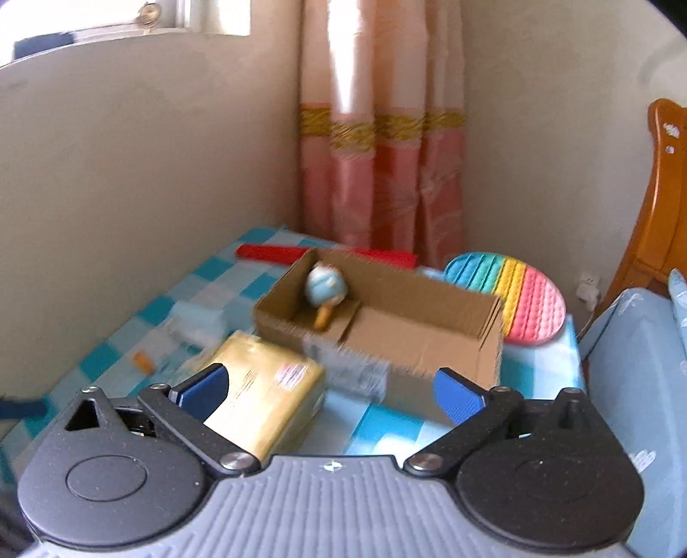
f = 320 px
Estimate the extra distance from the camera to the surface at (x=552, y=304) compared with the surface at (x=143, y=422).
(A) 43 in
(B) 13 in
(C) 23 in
B
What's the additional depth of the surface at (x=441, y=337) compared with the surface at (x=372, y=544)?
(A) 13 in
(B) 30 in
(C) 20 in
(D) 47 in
A
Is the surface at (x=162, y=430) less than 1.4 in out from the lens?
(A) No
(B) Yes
A
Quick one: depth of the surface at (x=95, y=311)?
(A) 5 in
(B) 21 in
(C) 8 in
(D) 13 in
D
